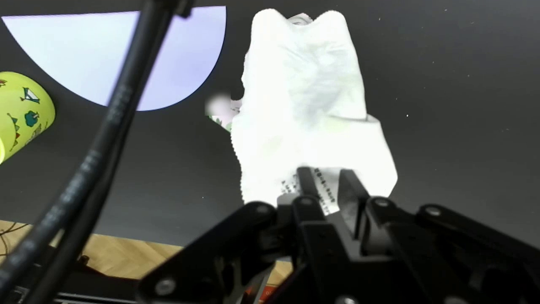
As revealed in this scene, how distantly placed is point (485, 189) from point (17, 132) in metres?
0.633

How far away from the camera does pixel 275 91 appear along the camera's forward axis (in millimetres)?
190

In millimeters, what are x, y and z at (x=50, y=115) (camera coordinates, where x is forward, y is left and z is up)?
(409, 292, 50)

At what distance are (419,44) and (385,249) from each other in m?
0.325

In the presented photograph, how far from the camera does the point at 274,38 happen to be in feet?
0.654

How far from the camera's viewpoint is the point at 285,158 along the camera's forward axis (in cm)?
17.8

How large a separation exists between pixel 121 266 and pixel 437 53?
1.982m

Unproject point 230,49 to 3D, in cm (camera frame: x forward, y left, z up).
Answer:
(36.7, 4.9, 12.3)

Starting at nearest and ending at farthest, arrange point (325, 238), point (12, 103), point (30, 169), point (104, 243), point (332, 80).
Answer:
point (325, 238), point (332, 80), point (12, 103), point (30, 169), point (104, 243)

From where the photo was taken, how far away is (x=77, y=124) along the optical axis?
431 mm

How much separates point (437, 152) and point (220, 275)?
42.8cm

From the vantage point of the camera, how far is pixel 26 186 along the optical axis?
1.628 ft

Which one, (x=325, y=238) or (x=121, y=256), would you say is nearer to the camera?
(x=325, y=238)

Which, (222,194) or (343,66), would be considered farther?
(222,194)

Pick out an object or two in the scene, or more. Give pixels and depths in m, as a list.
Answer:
- cloth [286,139]: 0.181 m

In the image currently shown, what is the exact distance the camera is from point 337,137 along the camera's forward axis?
0.588ft

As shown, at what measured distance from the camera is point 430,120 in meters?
0.411

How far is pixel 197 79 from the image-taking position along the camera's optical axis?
1.267ft
